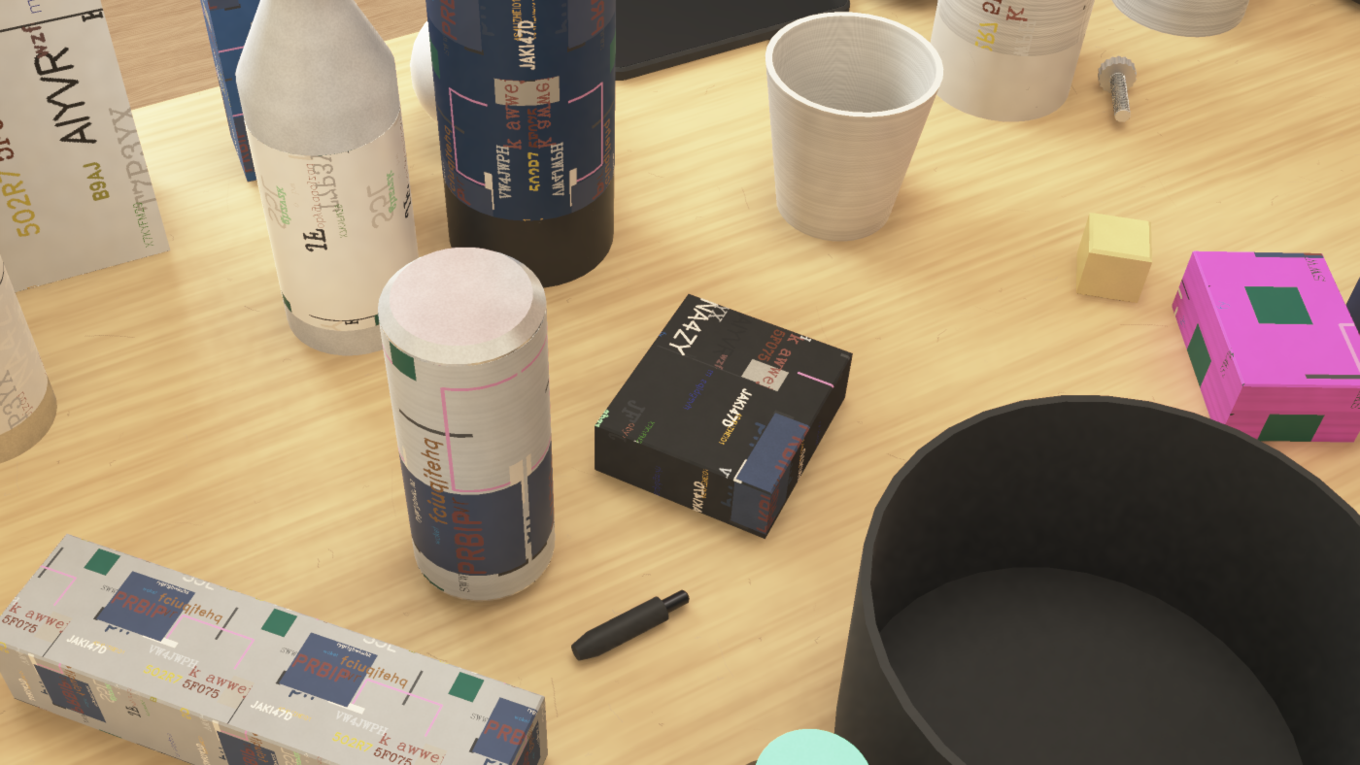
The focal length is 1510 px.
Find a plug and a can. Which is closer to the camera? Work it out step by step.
Plug: pixel (627, 625), depth: about 54.1 cm
Can: pixel (472, 418), depth: about 47.9 cm
Depths: 47.9 < 54.1
Closer to the camera: can
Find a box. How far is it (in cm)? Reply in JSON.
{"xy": [1272, 345], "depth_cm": 61.6}
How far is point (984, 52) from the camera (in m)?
0.744
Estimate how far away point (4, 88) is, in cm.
59.1
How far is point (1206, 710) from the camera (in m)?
0.533
